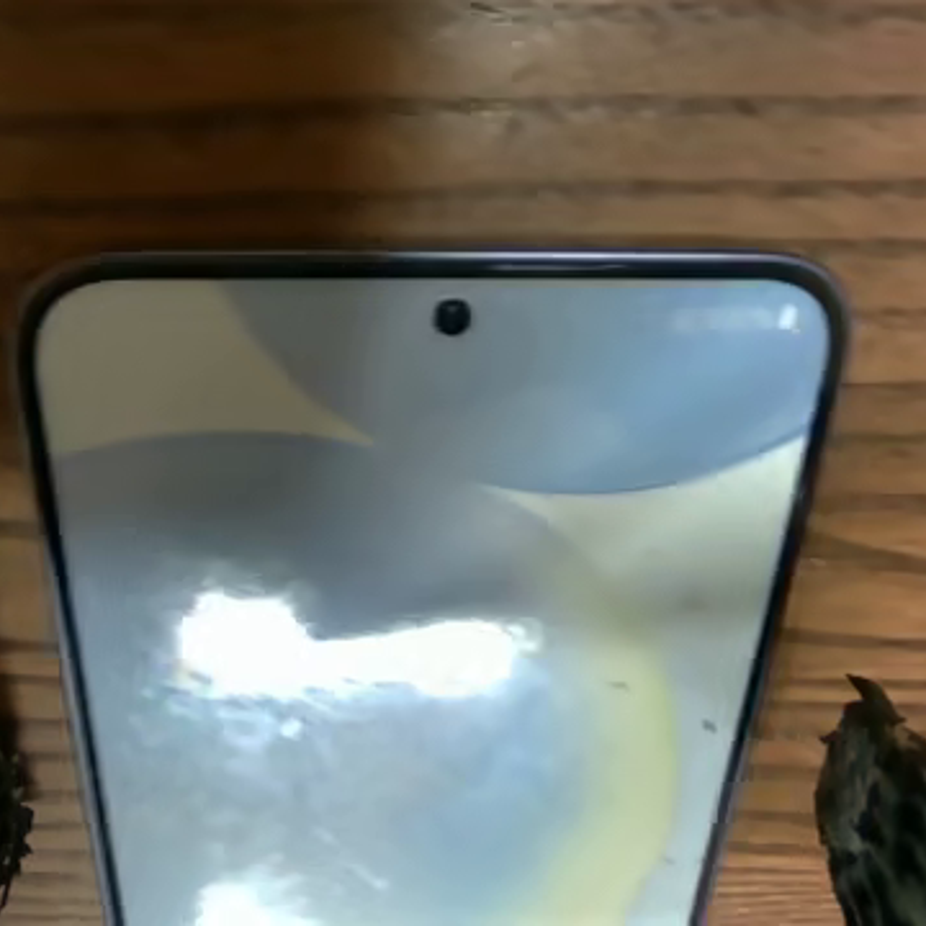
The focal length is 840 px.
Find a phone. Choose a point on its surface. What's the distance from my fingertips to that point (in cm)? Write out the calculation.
Where the fingertips would meet: pixel (382, 761), depth ≈ 9.5 cm
Phone: pixel (425, 474), depth ≈ 8.7 cm
Ahead = object depth - fingertip depth = 8.7 - 9.5 = -0.8 cm
Right of the fingertips ≈ 0.5 cm
Down from the fingertips ≈ -3.3 cm
Distance = sqrt(ahead^2 + right^2 + down^2) = sqrt((-0.8)^2 + 0.5^2 + (-3.3)^2) = 3.4 cm
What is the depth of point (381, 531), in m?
0.089
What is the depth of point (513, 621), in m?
0.096
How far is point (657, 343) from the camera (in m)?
0.084
